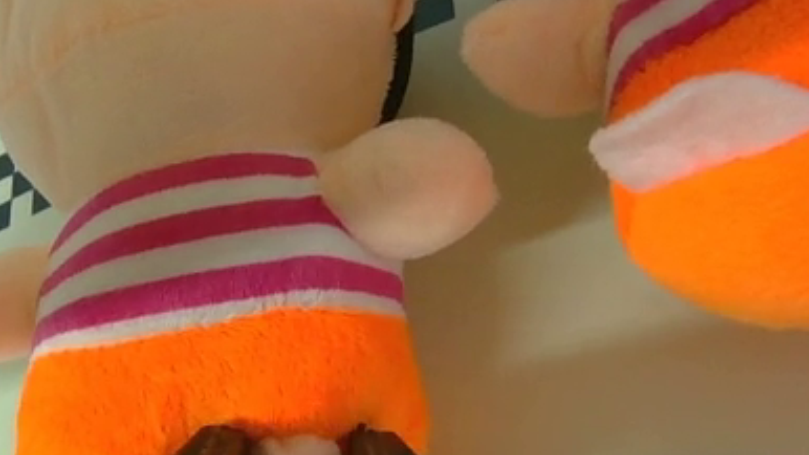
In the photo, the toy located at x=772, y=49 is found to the right of the gripper.
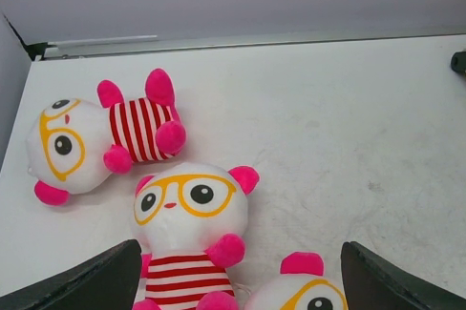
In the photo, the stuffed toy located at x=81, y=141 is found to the left of the gripper.
